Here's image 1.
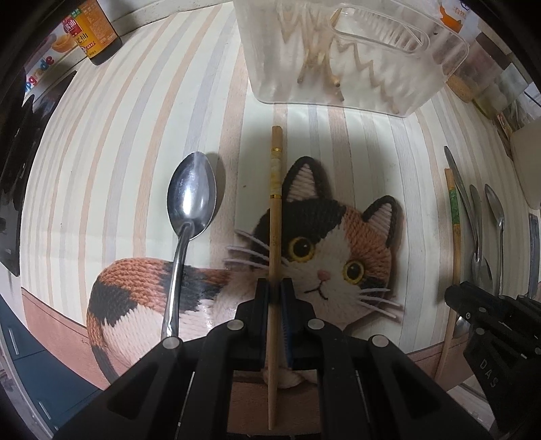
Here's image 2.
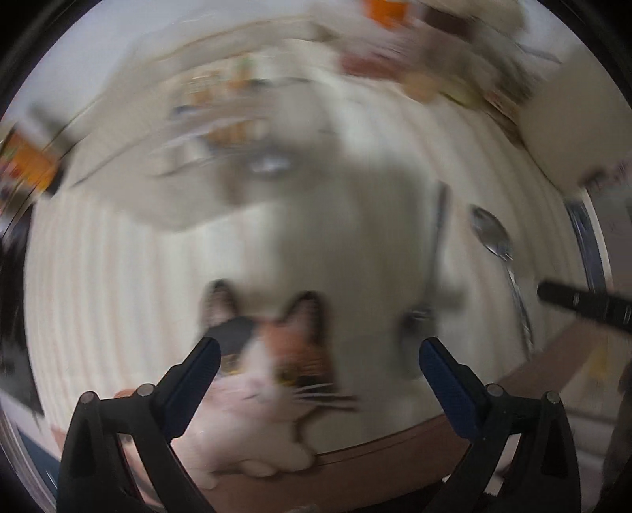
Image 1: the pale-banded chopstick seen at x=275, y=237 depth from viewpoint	130 mm
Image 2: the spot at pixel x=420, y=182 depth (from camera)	189 mm
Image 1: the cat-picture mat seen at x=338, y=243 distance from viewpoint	132 mm
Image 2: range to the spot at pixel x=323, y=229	180 mm
